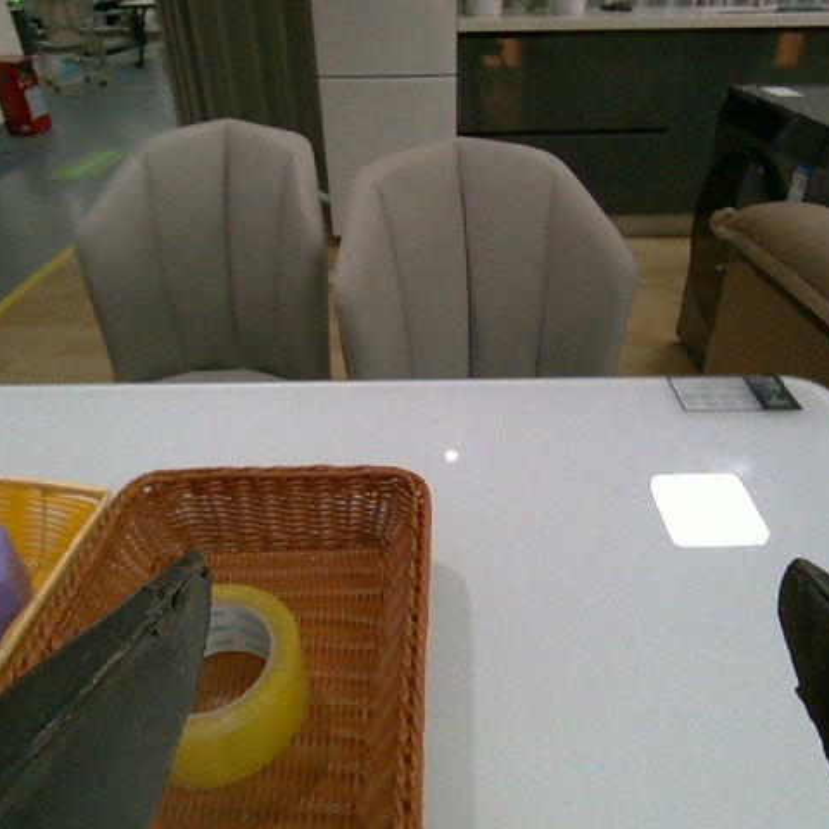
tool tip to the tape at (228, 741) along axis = 159 millimetres.
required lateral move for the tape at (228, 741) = Left.
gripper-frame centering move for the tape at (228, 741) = Left by 123 millimetres / down by 268 millimetres.
